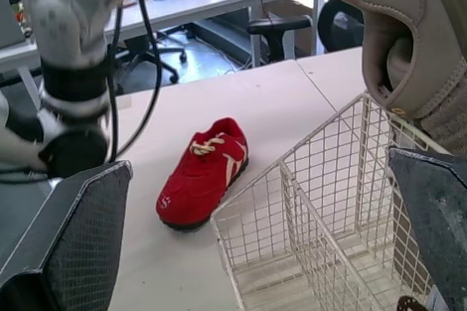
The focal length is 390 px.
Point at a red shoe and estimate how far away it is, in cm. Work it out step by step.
Location: (213, 161)
Opposite edges: (167, 225), (238, 125)
Size in pixels = √((238 − 167)² + (225 − 125)²) = 123 px
Actual size ≈ 15.8 cm
Distance from the camera = focal length × actual size / size in pixels = 390 × 15.8 / 123 = 50.1 cm
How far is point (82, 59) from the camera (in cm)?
34.6
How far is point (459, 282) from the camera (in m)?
0.072
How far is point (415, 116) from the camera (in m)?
0.225
